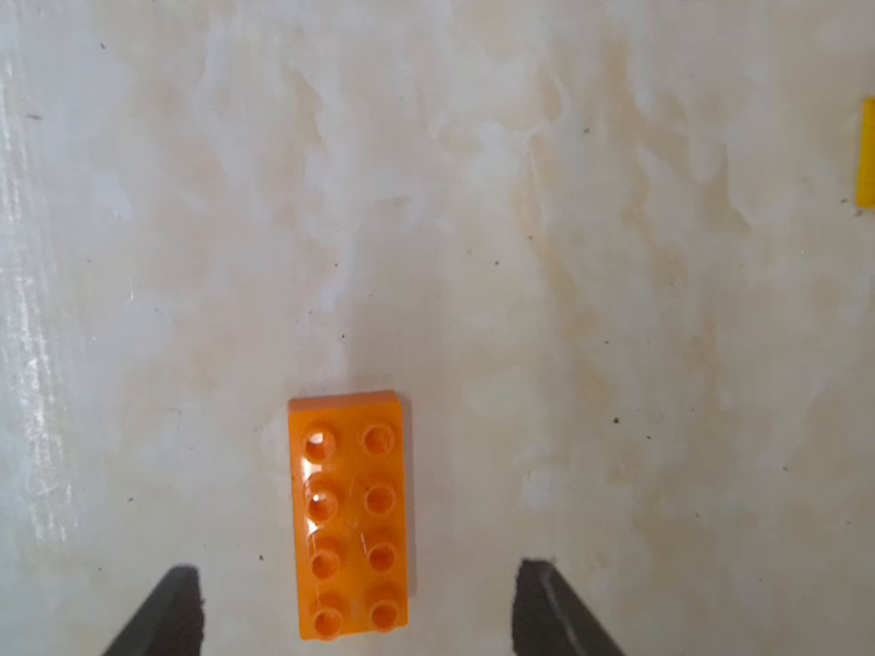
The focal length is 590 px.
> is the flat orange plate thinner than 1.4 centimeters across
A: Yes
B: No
B: No
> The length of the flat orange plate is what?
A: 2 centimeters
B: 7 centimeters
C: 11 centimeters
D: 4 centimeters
B: 7 centimeters
